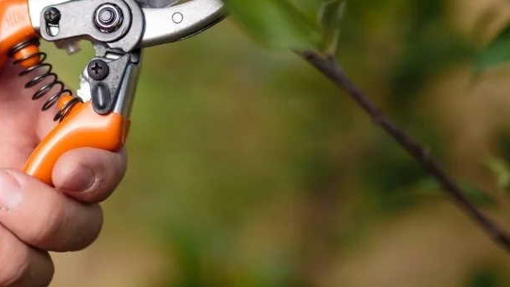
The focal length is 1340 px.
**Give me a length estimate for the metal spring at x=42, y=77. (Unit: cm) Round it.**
3 cm.

